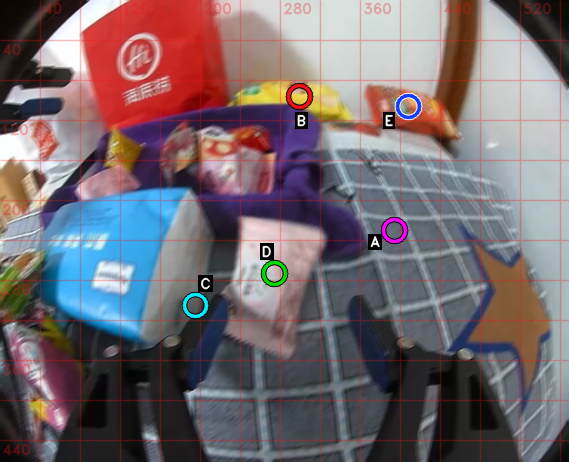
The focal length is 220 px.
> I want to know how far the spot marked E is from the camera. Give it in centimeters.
Somewhere near 29.2 centimeters.
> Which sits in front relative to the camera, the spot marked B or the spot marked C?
The spot marked C is closer to the camera.
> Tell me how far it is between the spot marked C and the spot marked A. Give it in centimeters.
15.5 centimeters
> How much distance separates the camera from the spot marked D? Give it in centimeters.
About 12.2 centimeters from the camera.
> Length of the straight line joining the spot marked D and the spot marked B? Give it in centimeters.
I get 28.9 centimeters.
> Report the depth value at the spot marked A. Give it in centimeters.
About 16.3 centimeters.
